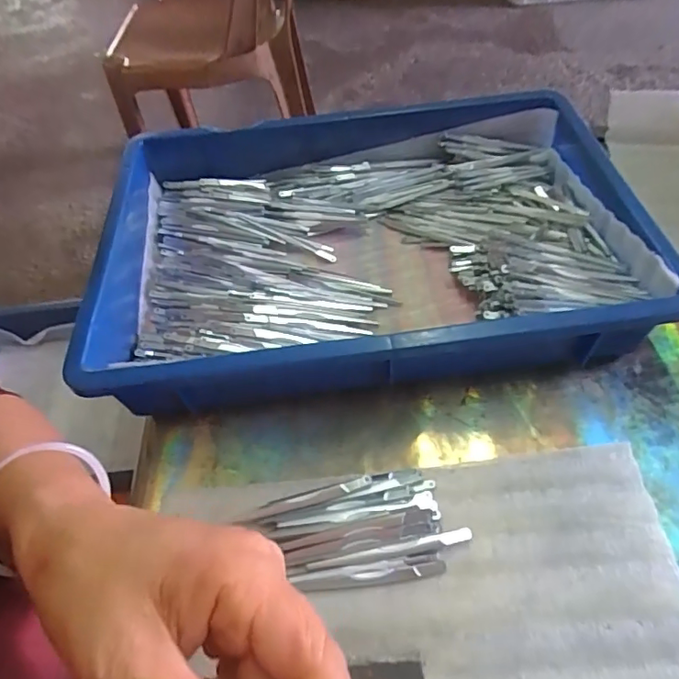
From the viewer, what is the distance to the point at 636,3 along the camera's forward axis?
1.896 metres

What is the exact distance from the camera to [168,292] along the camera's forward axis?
0.458 m

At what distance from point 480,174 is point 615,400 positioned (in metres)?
0.246

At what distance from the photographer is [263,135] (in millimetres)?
507

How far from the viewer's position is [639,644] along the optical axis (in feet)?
0.956

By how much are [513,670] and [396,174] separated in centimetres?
41.8

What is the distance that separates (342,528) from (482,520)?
0.091m

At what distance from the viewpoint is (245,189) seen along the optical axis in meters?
0.528

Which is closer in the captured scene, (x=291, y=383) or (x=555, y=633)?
(x=555, y=633)

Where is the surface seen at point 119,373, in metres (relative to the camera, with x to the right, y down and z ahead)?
(-0.143, 0.022, 0.346)

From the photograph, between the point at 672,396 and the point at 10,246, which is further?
the point at 10,246

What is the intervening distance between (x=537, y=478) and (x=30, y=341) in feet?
2.498

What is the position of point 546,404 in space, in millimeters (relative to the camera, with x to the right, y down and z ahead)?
(155, 48, 385)

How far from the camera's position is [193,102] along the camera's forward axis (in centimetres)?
145.0

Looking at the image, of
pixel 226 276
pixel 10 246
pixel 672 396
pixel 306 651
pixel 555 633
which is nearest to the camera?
pixel 306 651

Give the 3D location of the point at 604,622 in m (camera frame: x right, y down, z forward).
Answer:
(0.151, 0.161, 0.299)

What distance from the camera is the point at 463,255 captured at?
0.452 meters

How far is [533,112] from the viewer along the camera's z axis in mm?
499

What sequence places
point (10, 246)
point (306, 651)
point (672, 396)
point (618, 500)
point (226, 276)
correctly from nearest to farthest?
point (306, 651)
point (618, 500)
point (672, 396)
point (226, 276)
point (10, 246)

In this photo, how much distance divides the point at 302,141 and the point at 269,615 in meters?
0.448

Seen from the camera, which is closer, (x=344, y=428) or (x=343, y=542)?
(x=343, y=542)

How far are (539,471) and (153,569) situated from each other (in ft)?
0.880

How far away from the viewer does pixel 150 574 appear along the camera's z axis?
173 mm
